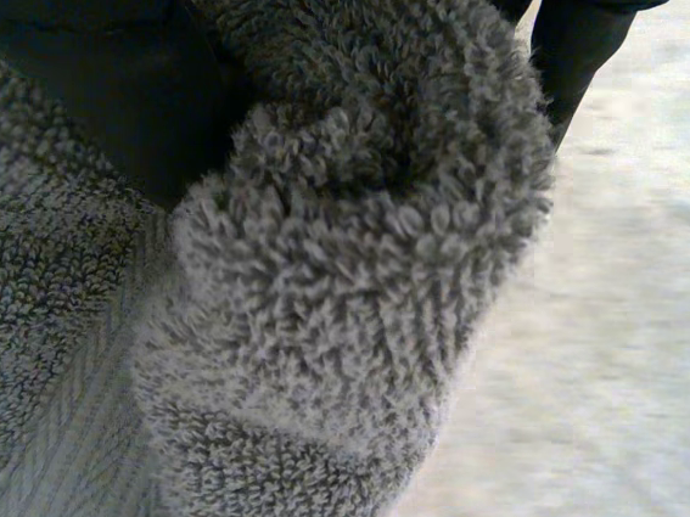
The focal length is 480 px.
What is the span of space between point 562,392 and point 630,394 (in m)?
0.067

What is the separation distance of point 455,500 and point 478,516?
26mm

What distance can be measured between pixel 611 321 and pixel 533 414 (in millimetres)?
131

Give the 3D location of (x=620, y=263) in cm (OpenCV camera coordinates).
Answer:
(30.4, 0.5, 53.4)

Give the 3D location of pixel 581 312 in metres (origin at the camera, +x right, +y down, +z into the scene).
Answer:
(0.258, 0.058, 0.528)

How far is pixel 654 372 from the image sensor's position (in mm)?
502

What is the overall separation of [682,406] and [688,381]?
0.027m

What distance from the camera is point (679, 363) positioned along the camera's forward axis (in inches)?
19.73

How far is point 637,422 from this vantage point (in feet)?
1.622

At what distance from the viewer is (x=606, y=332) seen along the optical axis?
0.519 meters

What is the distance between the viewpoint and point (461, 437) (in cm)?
51.5

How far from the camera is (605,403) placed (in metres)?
0.503

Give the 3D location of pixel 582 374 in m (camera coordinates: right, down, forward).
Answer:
(0.251, 0.123, 0.513)

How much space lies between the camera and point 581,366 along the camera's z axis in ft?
1.689

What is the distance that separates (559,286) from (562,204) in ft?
0.317

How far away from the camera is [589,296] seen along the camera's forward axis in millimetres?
531

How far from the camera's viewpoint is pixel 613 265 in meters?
0.534

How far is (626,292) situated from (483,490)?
26.2 cm
